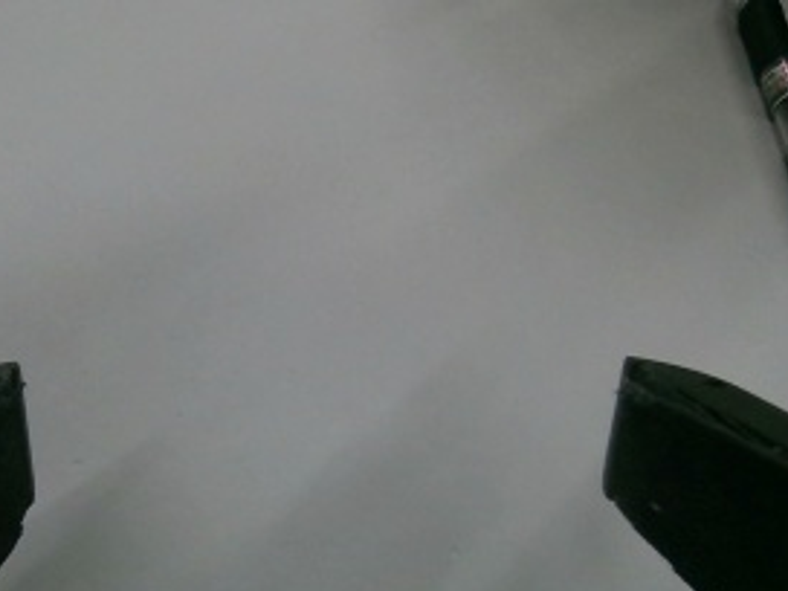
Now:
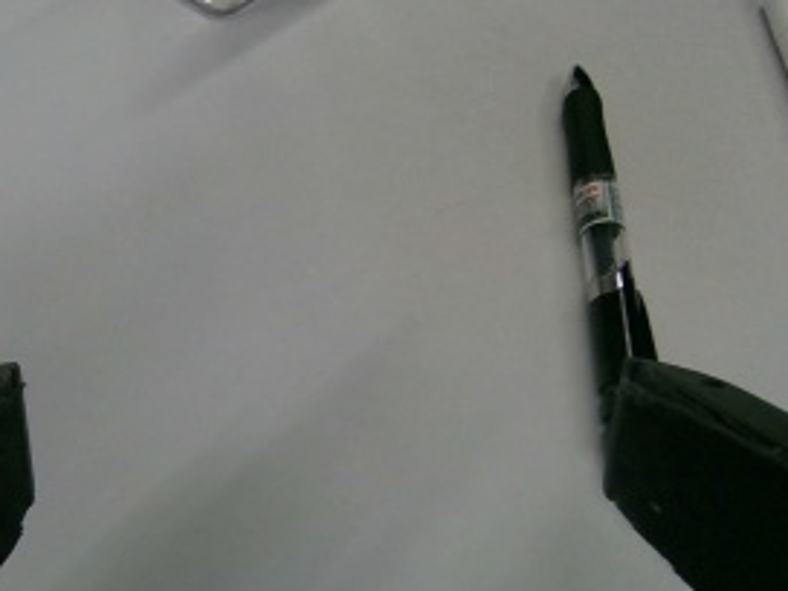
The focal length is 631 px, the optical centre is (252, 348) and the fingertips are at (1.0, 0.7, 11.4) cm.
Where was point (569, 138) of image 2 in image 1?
[747, 42]
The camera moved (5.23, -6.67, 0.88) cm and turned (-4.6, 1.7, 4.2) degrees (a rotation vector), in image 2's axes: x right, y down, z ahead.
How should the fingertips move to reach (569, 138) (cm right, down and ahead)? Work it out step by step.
Match in image 1: (747, 42)
Lens distortion: small
Corrected for the turn = (747, 42) rotated by (4.6, -1.7, -4.2) degrees = (713, -52)
Shift in y = -52 − 138 = -190 px
Pixels from centre = -52 − 348 = -400 px
Depth = (focal length × move down − pixels from centre × move ahead) / shift = (631 × (-6.67) − (-400) × 0.88) / (-190) = (-4208.77 − (-352)) / (-190) = -3856.77 / (-190) = 20.3 cm
Right of the camera = (x − centre x) × depth / focal length = (569 − 252) × 20.3 / 631 = 10.2 cm
Down from the camera = (y − centre y) × depth / focal length = (138 − 348) × 20.3 / 631 = -6.8 cm
From the fingertips = (right, down, depth) − fingertips = (10.2, -6.8, 20.3) − (1.0, 0.7, 11.4) = (9.2, -7.5, 8.9) cm
Is that point where the fingertips would close? no
